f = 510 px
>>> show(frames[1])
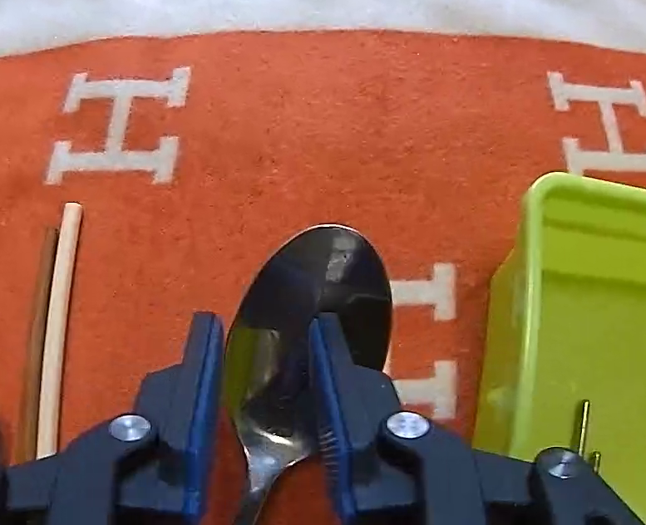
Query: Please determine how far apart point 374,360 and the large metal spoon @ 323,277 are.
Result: 26 mm
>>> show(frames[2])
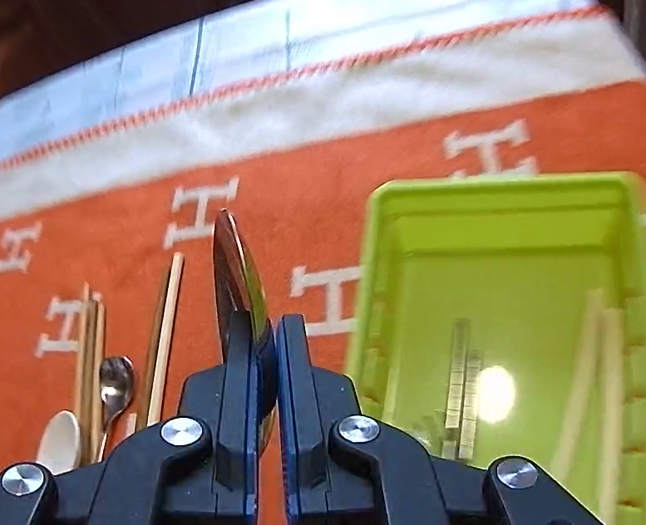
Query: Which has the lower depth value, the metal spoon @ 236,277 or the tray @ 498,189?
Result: the metal spoon
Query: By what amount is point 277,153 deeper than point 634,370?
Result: 143 mm
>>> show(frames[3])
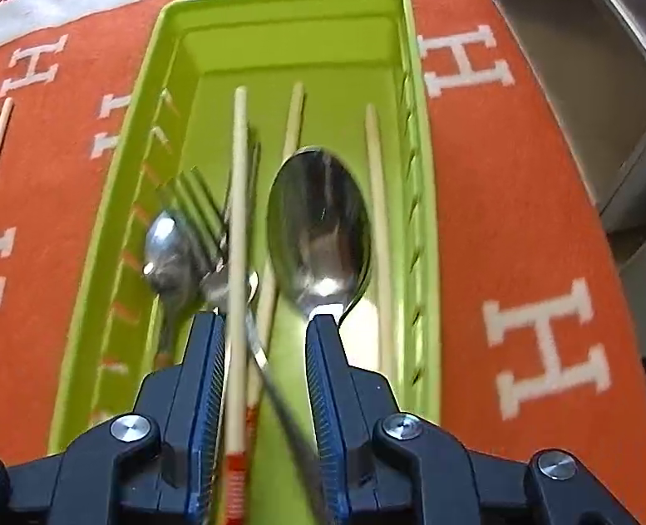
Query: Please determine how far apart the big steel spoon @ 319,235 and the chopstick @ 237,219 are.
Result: 33 mm
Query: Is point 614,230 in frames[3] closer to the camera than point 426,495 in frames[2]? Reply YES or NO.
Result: NO
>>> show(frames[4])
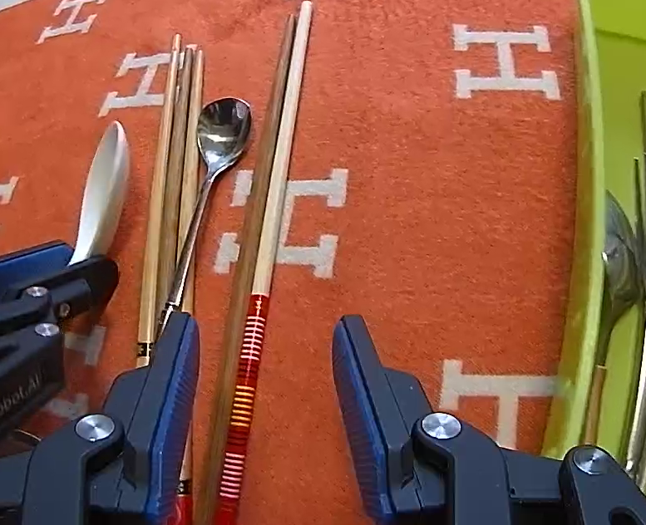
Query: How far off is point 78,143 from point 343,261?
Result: 152 mm
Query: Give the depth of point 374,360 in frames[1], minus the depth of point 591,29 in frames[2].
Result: -162 mm
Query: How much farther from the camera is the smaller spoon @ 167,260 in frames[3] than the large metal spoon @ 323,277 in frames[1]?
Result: 78 mm
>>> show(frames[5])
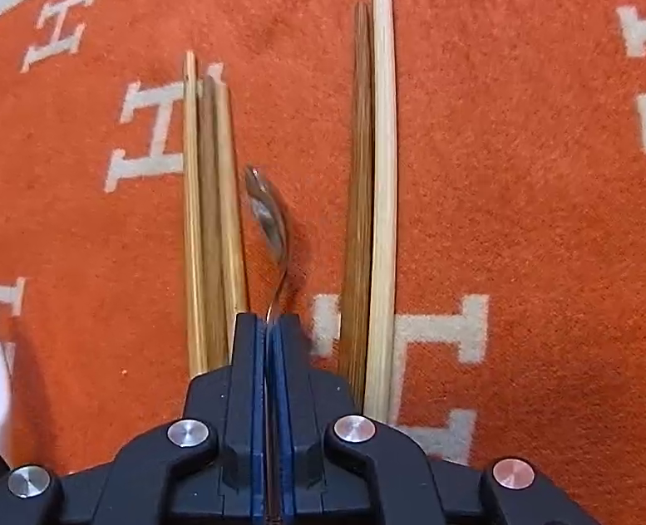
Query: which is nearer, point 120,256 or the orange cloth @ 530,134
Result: the orange cloth @ 530,134
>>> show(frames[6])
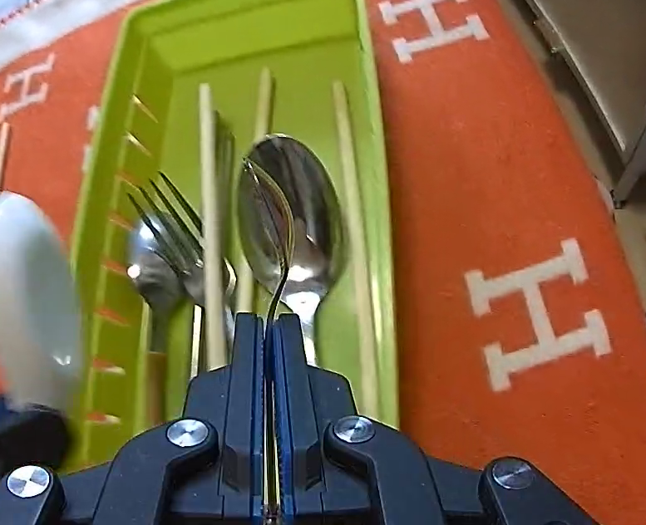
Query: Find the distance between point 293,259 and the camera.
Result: 187 mm
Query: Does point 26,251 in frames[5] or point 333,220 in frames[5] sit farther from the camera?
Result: point 26,251 in frames[5]
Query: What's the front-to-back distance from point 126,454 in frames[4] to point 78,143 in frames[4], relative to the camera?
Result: 158 mm
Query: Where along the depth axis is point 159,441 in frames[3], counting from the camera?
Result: 78 mm
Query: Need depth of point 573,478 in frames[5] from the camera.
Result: 105 mm
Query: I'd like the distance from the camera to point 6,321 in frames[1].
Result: 140 mm
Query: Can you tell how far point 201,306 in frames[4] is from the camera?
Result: 188 mm
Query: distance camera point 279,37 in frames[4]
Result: 231 mm
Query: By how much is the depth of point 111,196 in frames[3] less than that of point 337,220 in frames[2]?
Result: 102 mm
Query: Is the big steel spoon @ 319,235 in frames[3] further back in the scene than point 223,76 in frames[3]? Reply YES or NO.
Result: NO
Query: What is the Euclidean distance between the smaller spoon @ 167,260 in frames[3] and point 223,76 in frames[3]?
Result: 111 mm
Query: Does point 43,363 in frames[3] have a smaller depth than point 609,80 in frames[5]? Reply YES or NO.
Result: NO
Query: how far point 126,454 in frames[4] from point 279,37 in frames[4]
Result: 210 mm
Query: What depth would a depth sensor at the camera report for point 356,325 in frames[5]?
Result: 128 mm
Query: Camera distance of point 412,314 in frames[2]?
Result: 237 mm
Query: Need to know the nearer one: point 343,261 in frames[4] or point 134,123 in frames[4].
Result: point 343,261 in frames[4]
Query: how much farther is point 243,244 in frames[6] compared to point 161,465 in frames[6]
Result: 122 mm
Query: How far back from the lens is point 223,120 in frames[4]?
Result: 207 mm
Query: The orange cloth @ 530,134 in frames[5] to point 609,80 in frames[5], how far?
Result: 28 mm
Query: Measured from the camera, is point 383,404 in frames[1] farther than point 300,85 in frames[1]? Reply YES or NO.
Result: NO
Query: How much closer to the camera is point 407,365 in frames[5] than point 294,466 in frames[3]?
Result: 48 mm
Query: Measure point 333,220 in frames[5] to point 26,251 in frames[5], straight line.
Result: 135 mm
